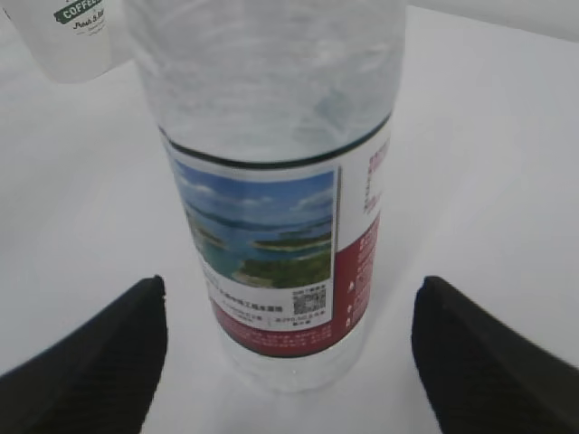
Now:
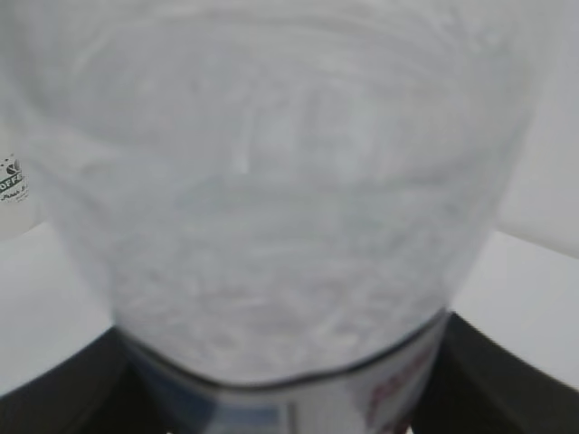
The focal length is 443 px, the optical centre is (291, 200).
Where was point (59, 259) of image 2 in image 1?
[136, 96]
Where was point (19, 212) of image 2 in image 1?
[90, 46]
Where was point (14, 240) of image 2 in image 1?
[89, 81]
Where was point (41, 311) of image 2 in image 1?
[123, 140]
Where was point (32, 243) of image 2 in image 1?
[107, 83]
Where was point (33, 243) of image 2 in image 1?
[108, 83]
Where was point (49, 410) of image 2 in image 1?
on the gripper
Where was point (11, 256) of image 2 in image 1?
[87, 95]
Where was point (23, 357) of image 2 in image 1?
[109, 178]
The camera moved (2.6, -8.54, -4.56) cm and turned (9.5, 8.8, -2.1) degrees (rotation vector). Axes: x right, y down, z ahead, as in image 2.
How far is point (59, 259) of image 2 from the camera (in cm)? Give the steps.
Match in image 1: (136, 96)
Lens distortion: small
Without the rotation = (136, 96) rotated by (-9.5, -8.8, 2.1) degrees = (63, 160)
Disparity in y = 160 - 259 = -99 px
Pixels from centre = 160 - 200 = -40 px
Depth = (focal length * move down - pixels from centre * move ahead) / disparity = (443 * (-8.54) - (-40) * (-4.56)) / (-99) = (-3783.22 - 182.4) / (-99) = -3965.62 / (-99) = 40.1 cm
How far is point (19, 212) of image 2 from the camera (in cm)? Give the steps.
Match in image 1: (90, 46)
Lens distortion: small
Without the rotation = (90, 46) rotated by (-9.5, -8.8, 2.1) degrees = (18, 107)
Disparity in y = 107 - 212 = -105 px
Pixels from centre = 107 - 200 = -93 px
Depth = (focal length * move down - pixels from centre * move ahead) / disparity = (443 * (-8.54) - (-93) * (-4.56)) / (-105) = (-3783.22 - 424.08) / (-105) = -4207.3 / (-105) = 40.1 cm
